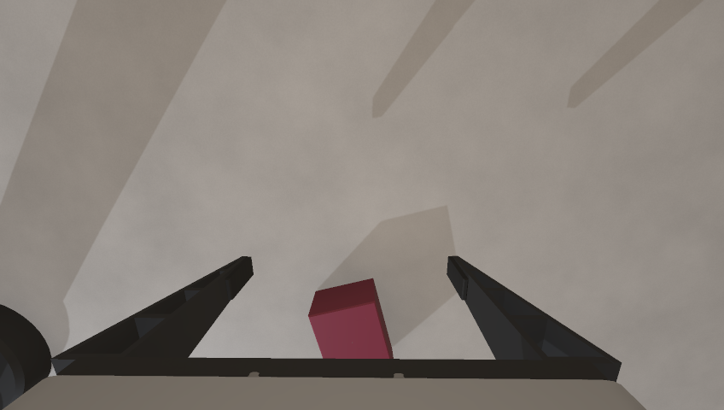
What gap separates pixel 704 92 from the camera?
0.517 feet

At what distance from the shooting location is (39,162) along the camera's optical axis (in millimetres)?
168

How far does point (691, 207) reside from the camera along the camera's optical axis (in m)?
0.175

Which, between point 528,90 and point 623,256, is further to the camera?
point 623,256

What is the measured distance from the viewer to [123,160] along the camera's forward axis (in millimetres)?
168

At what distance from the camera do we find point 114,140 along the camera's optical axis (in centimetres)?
16.5

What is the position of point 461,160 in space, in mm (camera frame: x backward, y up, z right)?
(-168, 29, 65)

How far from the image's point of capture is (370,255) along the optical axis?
0.603ft

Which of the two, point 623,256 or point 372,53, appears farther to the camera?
point 623,256

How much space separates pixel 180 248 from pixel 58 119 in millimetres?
107

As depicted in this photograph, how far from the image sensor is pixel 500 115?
0.161m

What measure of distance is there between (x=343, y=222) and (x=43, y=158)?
199 millimetres

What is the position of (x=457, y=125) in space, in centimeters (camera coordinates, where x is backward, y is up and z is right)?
(-16.2, 5.0, 6.0)

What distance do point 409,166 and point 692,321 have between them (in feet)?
0.822

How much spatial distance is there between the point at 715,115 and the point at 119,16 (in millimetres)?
363

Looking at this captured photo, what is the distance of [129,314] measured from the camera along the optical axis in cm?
19.6

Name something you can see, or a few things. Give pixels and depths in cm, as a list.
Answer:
- box (350, 322): 16.3 cm
